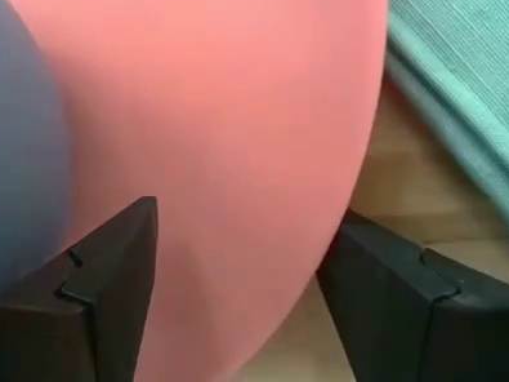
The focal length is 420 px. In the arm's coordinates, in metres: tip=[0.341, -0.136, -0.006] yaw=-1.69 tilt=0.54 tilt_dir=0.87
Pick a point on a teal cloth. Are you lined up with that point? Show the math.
Teal cloth: at (503, 57)
Going straight down, the gripper lands at: (245, 220)
Error right in the picture ≈ 0.055 m
Error up in the picture ≈ 0.040 m
Picture right, in the arm's axes = (cos(yaw), sin(yaw)) = (cos(-1.69), sin(-1.69)) = (-0.119, -0.993)
Picture up, in the arm's axes = (-sin(yaw), cos(yaw)) = (0.993, -0.119)
Move = error right × picture right + error up × picture up = 0.055 × (-0.119, -0.993) + 0.040 × (0.993, -0.119) = (0.033, -0.059) m
Goal = tip + move = (0.341, -0.136) + (0.033, -0.059) = (0.374, -0.195) m
Length of the move = √(0.033² + (-0.059)²) = 0.068 m
Lined up (within 0.02 m)? 0.068 ≥ 0.02, so no
